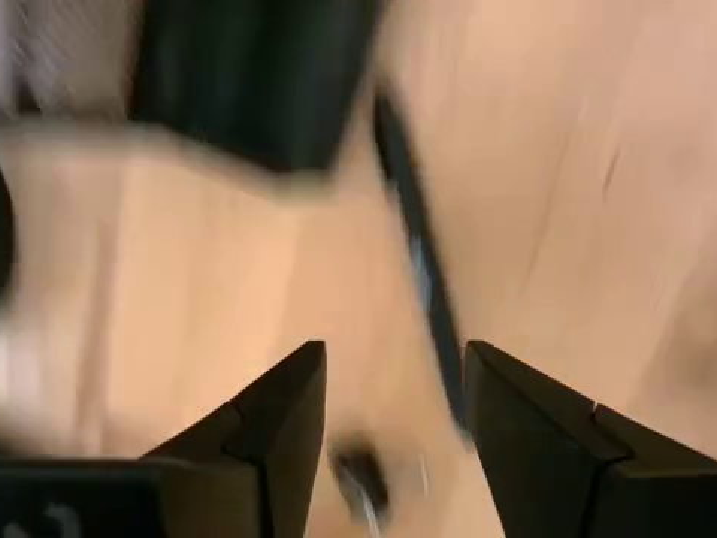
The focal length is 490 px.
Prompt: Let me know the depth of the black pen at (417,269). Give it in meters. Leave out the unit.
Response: 0.185

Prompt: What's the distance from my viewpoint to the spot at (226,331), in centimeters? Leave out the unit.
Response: 22.1

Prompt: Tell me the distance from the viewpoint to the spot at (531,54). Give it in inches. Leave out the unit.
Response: 6.2

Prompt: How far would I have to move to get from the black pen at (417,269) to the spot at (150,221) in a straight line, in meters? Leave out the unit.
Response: 0.127

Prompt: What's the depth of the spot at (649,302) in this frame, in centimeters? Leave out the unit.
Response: 16.2

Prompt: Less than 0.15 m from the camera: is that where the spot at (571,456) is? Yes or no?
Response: Yes.

